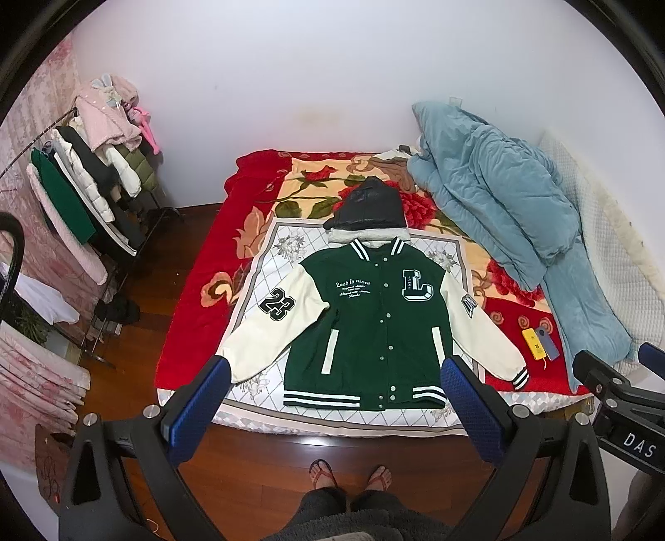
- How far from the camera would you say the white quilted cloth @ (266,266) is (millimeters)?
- Estimated at 1005 mm.
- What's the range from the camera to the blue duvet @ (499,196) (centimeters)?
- Its depth is about 94.1 cm.
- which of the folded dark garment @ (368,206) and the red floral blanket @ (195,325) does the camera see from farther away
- That's the folded dark garment.
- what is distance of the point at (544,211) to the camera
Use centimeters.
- The point at (544,211) sits about 76.3 cm away.
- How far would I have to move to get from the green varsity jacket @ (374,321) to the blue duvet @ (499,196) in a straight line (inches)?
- About 32.1 in apart.
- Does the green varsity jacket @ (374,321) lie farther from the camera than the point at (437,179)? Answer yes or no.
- No.
